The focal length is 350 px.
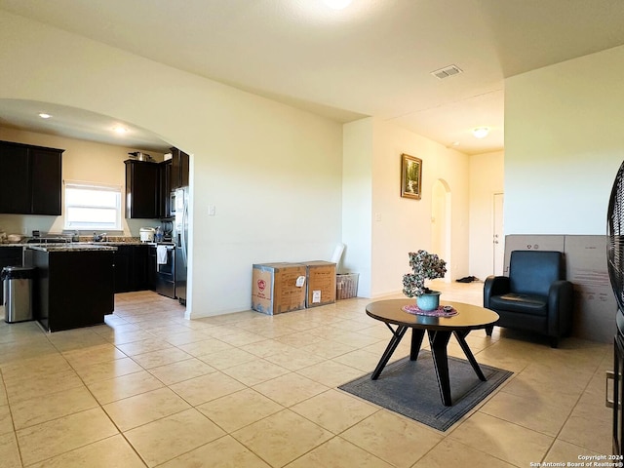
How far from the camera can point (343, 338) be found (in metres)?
3.42

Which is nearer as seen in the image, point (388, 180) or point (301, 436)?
point (301, 436)

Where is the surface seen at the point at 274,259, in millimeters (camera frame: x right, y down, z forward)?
(-531, 365, 4926)

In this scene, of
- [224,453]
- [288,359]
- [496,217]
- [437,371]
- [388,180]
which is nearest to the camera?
[224,453]

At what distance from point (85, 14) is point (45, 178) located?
139 inches

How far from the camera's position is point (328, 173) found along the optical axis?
5.67m

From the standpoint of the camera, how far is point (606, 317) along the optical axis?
11.2 feet

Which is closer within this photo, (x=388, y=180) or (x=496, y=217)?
(x=388, y=180)

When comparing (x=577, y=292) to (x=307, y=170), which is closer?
(x=577, y=292)

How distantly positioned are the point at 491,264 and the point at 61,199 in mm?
8474

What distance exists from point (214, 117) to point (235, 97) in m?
0.43

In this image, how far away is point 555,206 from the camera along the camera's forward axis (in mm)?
3812

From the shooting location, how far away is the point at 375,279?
559 centimetres

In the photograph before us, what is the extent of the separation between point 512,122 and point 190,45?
11.9ft

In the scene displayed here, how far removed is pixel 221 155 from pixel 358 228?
247 cm

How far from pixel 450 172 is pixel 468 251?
76.2 inches

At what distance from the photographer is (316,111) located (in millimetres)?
5305

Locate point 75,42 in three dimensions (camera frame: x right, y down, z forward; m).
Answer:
(-2.21, -1.79, 3.25)

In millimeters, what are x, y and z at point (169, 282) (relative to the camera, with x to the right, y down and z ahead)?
(-2228, 753, 5434)

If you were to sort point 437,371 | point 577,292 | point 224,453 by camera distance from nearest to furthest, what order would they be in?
1. point 224,453
2. point 437,371
3. point 577,292

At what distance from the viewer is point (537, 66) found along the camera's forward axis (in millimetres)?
3818

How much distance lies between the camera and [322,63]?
3758 millimetres

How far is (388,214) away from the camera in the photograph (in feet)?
19.1
